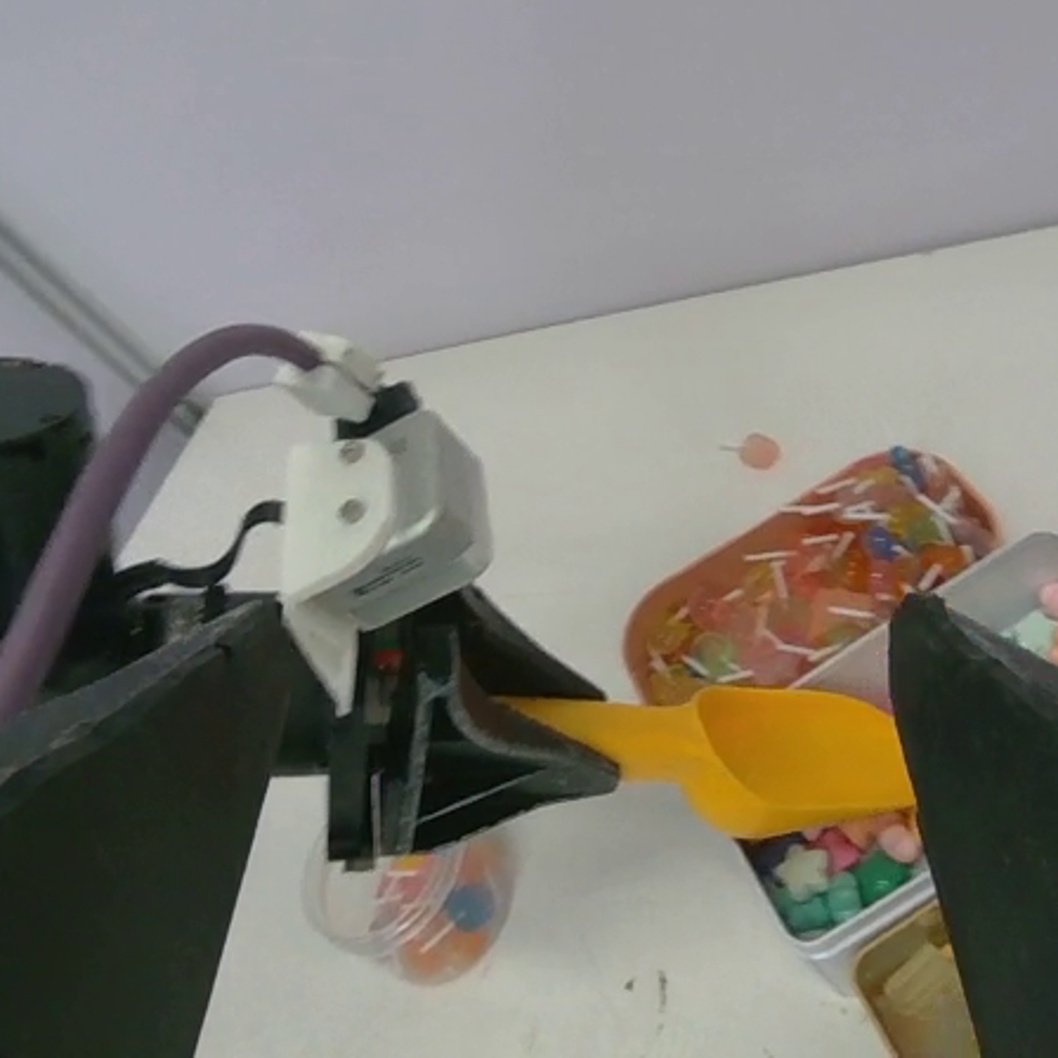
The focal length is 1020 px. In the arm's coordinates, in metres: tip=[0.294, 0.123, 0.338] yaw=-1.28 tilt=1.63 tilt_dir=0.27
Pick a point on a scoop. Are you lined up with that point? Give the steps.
Scoop: at (782, 761)
Where the gripper would land if it went straight down: below the image
Gap right in the image ≈ -0.039 m
Gap up in the image ≈ 0.100 m
Image right, in the arm's axes = (cos(yaw), sin(yaw)) = (cos(-1.28), sin(-1.28)) = (0.287, -0.958)
Image up, in the arm's axes = (-sin(yaw), cos(yaw)) = (0.958, 0.287)
Move = gap right * image right + gap up * image up = -0.039 * (0.287, -0.958) + 0.100 * (0.958, 0.287) = (0.085, 0.066) m
New position = tip + move = (0.294, 0.123) + (0.085, 0.066) = (0.379, 0.189) m
Distance to move = sqrt(0.085^2 + 0.066^2) = 0.108 m
Lined up (within 0.02 m)? 0.108 >= 0.02, so no
